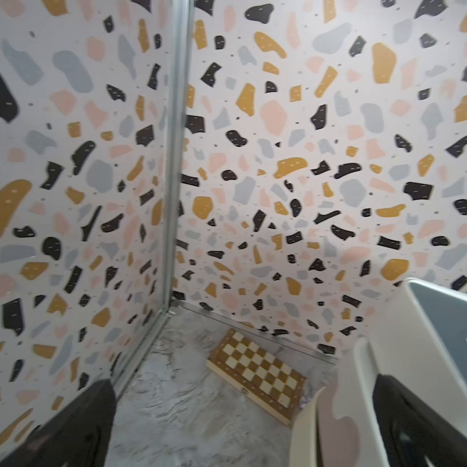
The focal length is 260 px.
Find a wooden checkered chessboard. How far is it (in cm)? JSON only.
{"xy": [265, 378], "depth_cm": 66.2}
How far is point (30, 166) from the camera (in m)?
0.323
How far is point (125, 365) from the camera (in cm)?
67.7
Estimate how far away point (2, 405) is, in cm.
37.8
